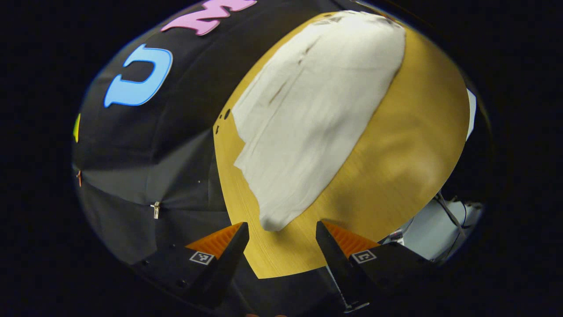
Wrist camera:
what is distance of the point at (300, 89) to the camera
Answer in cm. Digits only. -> 23.1
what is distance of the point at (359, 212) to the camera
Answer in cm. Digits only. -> 12.5
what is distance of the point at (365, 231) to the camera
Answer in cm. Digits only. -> 11.1
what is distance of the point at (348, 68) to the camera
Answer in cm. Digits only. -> 15.9
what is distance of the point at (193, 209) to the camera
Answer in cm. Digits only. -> 59.7
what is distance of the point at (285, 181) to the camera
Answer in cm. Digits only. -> 20.5
